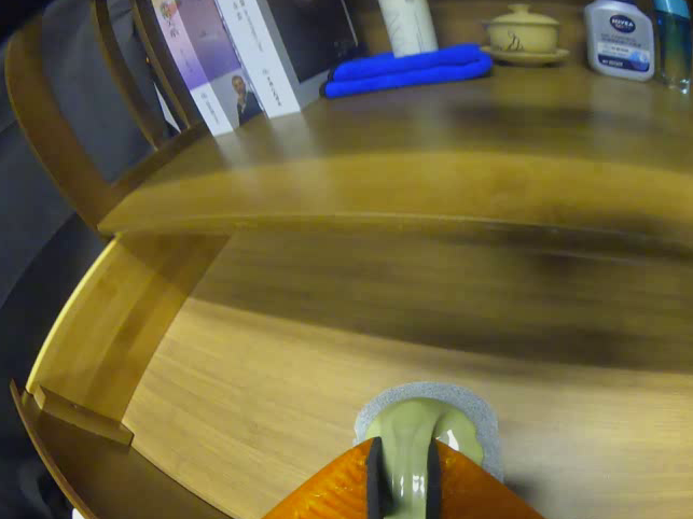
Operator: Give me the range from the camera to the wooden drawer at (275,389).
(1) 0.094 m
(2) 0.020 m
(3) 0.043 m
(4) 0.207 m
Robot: 4
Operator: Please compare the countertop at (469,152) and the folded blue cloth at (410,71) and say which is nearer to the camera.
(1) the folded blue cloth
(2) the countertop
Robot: 2
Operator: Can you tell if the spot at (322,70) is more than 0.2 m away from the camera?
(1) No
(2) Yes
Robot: 2
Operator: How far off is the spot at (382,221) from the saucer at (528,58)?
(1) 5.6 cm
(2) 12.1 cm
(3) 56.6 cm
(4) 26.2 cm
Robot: 4
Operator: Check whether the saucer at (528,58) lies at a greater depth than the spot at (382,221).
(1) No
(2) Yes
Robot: 2
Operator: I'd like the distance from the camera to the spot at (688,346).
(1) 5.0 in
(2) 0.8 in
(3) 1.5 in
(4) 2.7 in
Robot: 1
